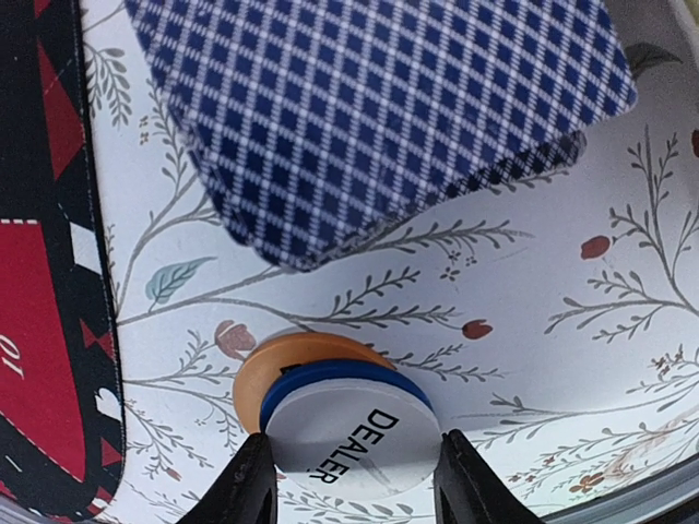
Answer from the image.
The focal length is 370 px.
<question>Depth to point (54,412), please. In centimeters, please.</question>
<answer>11 centimeters</answer>
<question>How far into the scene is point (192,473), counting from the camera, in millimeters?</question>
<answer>115 millimeters</answer>
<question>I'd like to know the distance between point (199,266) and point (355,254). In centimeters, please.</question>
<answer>4 centimeters</answer>
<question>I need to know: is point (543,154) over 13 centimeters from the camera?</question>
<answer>no</answer>
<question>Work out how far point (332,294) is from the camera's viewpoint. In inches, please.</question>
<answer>3 inches</answer>
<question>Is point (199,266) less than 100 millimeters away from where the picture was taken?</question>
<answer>yes</answer>
